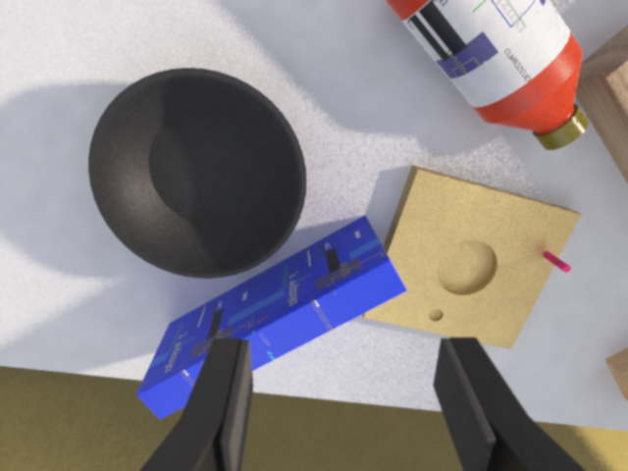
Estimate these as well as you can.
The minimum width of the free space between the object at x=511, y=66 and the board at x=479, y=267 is 4.1 cm.
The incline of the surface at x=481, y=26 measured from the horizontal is 22°.
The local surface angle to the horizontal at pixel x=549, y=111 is 39°.
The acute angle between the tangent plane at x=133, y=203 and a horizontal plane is 53°.
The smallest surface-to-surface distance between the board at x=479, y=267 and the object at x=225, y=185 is 8.0 cm.
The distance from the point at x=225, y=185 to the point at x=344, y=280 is 11.8 cm.
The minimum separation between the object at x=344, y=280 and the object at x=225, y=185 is 2.3 cm.
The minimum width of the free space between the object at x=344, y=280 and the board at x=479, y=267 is 0.5 cm.
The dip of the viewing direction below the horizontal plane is 69°.
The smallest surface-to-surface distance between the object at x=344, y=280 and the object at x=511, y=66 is 10.3 cm.
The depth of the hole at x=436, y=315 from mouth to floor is 0.4 cm.
